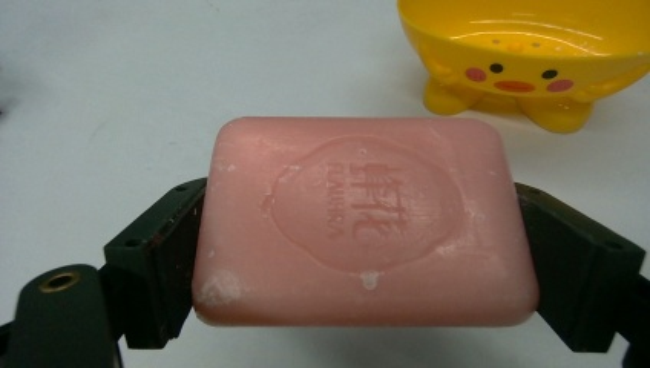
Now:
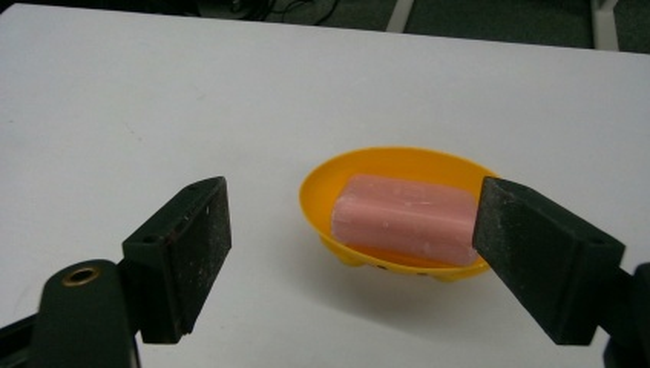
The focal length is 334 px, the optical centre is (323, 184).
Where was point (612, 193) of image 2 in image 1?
out of view
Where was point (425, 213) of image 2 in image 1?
out of view
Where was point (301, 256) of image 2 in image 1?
[382, 105]
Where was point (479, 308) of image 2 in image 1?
[604, 162]
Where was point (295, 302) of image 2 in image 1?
hidden
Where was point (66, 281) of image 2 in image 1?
on the gripper
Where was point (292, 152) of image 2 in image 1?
[376, 18]
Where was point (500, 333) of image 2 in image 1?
[635, 187]
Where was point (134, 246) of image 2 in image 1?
on the gripper
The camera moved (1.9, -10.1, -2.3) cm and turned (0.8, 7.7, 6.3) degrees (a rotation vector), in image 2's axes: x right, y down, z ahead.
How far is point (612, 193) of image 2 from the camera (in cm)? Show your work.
Match in image 1: out of view, so can't triangulate
Depth ≈ 23.6 cm
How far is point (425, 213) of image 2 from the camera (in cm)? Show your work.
Match in image 1: out of view, so can't triangulate
Depth ≈ 16.5 cm
